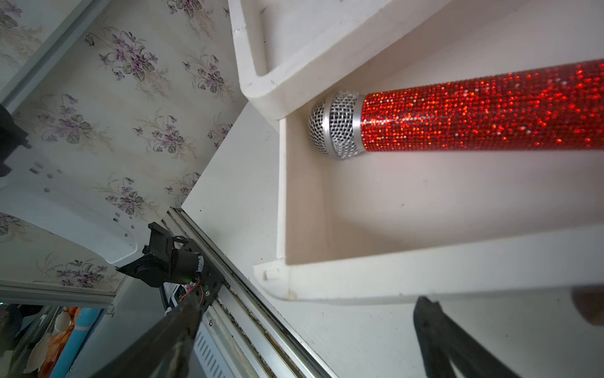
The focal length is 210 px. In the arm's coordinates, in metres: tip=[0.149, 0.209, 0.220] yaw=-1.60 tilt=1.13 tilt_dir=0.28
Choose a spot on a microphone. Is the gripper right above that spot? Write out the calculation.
Microphone: at (533, 109)
Where the gripper would land: (305, 308)
Error right in the image ≈ 0.115 m
Error up in the image ≈ 0.077 m
Image right, in the arm's axes = (cos(yaw), sin(yaw)) = (cos(-1.60), sin(-1.60)) = (-0.029, -1.000)
Image up, in the arm's axes = (-sin(yaw), cos(yaw)) = (1.000, -0.029)
Move = error right × image right + error up × image up = 0.115 × (-0.029, -1.000) + 0.077 × (1.000, -0.029) = (0.074, -0.117) m
Target = tip + move = (0.149, 0.209) + (0.074, -0.117) = (0.223, 0.092) m
Length of the move = √(0.074² + (-0.117)²) = 0.138 m
Lined up (within 0.02 m)? 0.138 ≥ 0.02, so no
